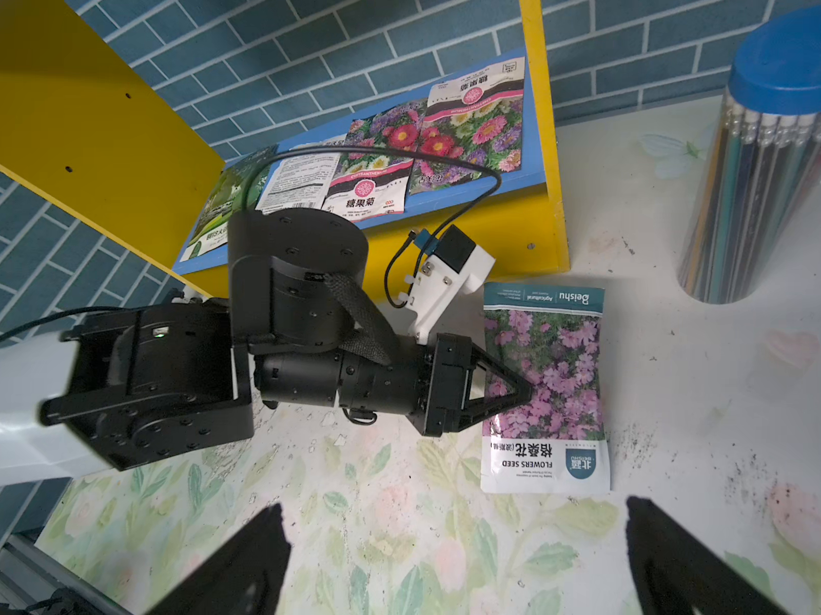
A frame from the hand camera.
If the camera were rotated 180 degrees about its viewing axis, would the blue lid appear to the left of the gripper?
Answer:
yes
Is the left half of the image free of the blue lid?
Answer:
yes
